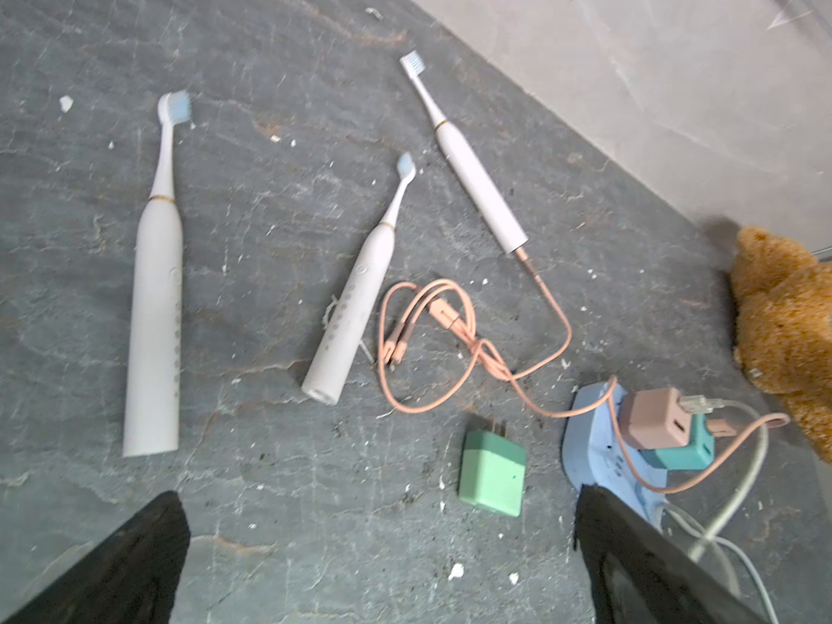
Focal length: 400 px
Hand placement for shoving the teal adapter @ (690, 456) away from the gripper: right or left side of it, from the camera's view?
Left.

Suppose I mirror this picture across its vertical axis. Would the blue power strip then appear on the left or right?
Left.

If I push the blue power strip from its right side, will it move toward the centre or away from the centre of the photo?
Toward the centre.

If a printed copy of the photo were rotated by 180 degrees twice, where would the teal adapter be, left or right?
Right.

